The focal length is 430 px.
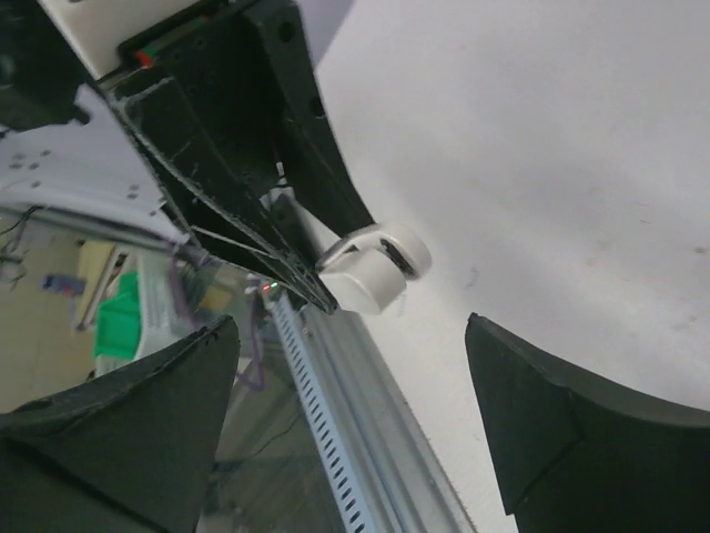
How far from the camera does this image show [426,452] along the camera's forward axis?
14.04 inches

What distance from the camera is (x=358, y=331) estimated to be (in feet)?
1.50

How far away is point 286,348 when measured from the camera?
0.56m

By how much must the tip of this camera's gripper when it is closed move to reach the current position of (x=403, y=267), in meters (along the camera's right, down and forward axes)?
(0.021, -0.019, 0.028)

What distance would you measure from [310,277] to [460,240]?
21.9 centimetres

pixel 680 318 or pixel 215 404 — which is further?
pixel 680 318

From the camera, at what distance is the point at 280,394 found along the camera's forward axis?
545mm

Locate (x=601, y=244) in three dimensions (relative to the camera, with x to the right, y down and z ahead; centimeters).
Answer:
(16.5, -1.7, 28.8)

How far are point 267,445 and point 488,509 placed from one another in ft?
1.04

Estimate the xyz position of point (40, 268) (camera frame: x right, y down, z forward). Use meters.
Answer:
(-1.877, -0.009, 2.535)

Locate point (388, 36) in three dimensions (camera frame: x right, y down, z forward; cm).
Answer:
(4.1, -29.7, 54.7)

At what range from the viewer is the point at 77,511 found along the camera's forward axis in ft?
0.22

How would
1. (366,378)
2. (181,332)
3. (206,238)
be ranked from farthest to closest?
(181,332) → (366,378) → (206,238)

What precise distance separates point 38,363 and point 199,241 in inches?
105.53

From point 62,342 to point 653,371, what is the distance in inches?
112.40

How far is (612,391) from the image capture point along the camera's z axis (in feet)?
0.27

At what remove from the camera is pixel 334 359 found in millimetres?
476

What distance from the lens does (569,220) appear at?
309 millimetres

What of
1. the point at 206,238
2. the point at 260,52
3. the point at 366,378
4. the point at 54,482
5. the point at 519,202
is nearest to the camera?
the point at 54,482

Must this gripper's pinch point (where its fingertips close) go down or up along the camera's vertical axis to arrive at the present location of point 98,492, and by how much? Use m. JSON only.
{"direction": "down", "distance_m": 0.018}

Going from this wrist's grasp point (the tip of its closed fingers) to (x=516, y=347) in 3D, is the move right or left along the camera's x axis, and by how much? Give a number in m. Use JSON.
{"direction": "right", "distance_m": 0.042}

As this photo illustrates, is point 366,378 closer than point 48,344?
Yes

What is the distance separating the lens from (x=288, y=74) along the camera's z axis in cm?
17.5

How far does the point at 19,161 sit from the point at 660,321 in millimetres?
553

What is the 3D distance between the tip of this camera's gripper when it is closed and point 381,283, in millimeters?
24

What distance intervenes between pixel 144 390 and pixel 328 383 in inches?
15.89

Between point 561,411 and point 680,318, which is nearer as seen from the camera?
point 561,411
